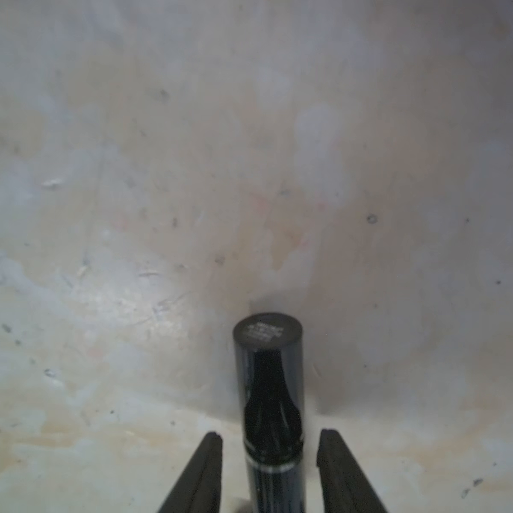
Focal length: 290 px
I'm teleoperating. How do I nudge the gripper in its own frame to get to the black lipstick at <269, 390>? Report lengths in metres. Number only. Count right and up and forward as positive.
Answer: [-0.001, 0.026, -0.006]
